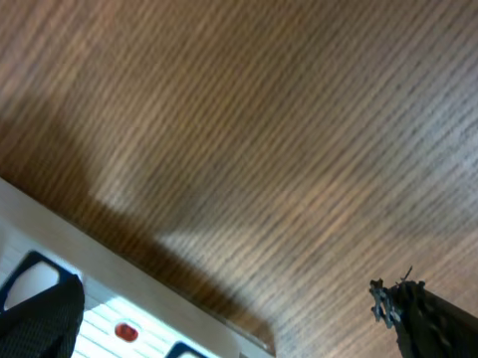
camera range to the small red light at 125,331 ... 103 mm
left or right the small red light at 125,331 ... left
